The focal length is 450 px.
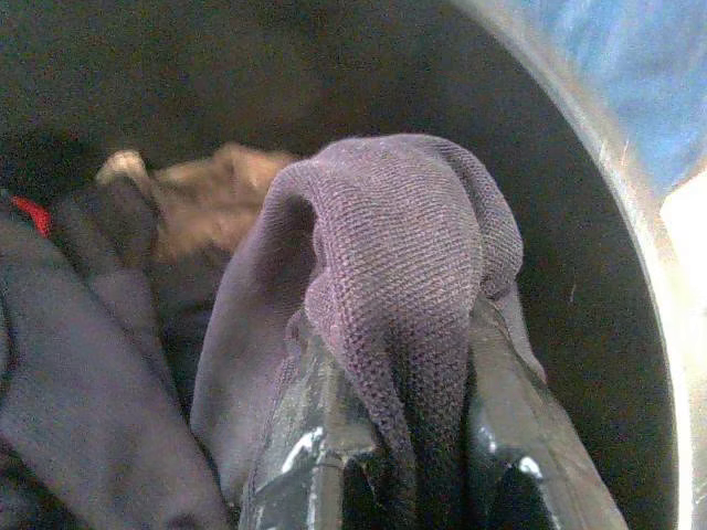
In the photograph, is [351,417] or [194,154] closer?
[351,417]

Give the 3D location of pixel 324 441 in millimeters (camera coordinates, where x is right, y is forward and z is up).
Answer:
(-4, 55, -21)

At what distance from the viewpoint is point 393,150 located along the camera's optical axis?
0.089m

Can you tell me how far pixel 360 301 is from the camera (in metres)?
0.062

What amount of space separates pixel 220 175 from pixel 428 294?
8.58 inches

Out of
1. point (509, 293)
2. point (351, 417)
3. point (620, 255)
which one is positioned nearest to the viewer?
point (351, 417)

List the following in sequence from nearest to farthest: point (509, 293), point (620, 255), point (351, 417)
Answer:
point (351, 417), point (509, 293), point (620, 255)

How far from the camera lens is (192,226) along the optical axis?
250 millimetres

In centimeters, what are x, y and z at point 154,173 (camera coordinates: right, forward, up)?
(-11.6, 25.7, 5.3)

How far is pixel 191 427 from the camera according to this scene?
5.42 inches

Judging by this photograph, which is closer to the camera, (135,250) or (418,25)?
(418,25)

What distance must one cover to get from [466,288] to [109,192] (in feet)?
0.757

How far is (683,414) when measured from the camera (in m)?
0.107

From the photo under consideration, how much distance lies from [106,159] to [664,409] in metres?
0.266

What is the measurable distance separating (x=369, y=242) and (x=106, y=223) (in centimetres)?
20.9

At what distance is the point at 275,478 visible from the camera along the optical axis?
55 mm

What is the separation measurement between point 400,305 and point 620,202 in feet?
0.318

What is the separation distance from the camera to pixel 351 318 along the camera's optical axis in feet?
0.199

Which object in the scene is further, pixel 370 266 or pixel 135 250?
pixel 135 250

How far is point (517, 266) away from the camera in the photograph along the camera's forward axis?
0.315ft

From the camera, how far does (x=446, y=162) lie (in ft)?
0.317

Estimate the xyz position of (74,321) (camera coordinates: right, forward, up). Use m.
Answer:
(-0.084, 0.133, -0.017)
